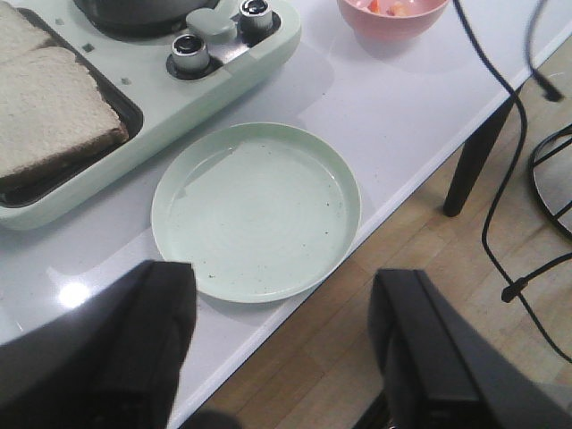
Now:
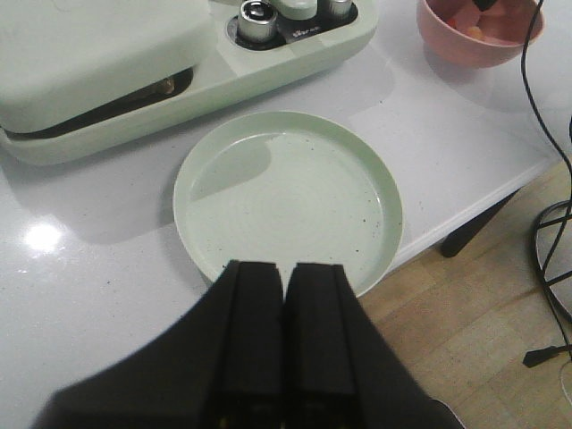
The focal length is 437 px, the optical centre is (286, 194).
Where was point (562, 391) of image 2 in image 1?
out of view
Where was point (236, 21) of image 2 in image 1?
[172, 58]
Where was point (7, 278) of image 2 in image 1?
[26, 333]
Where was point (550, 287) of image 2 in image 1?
[559, 219]
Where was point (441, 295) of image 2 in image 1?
[455, 254]
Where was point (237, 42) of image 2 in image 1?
[177, 76]
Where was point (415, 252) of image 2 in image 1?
[379, 221]
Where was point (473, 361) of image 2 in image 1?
[500, 309]
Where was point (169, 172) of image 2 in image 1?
[146, 206]
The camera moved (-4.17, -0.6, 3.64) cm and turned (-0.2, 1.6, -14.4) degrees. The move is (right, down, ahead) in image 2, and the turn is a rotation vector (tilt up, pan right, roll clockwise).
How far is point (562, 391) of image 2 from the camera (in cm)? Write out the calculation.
In image 1: out of view, so can't triangulate
Estimated depth ~ 108.9 cm
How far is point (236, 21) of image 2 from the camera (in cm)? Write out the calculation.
In image 1: (172, 58)
Lens distortion: small
With the camera's turn undone = (172, 58) rotated by (0.2, -1.6, 14.4) degrees = (197, 30)
Parallax in x = 197 - 236 = -39 px
Pixels from centre = 197 - 286 = -89 px
Depth = (focal length * move right - pixels from centre * move ahead) / parallax = (437 * (-4.17) - (-89) * 3.64) / (-39) = (-1822.29 - (-323.96)) / (-39) = -1498.33 / (-39) = 38.4 cm
